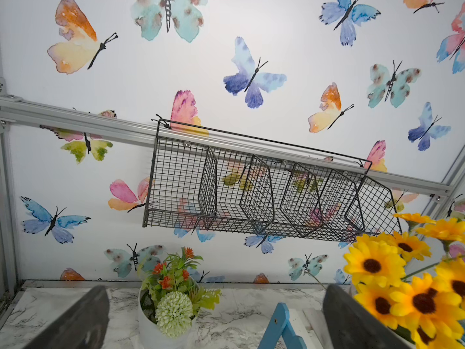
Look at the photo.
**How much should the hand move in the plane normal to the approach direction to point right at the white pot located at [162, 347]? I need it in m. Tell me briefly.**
The offset is 0.094 m left and 0.382 m down.

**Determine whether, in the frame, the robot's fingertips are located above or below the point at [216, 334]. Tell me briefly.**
The robot's fingertips appear above the point at [216, 334] in the frame.

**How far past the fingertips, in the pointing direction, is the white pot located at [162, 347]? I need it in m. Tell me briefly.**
Close to 0.165 m.

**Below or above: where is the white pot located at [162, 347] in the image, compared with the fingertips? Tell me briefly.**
The white pot located at [162, 347] appears below the fingertips in the image.

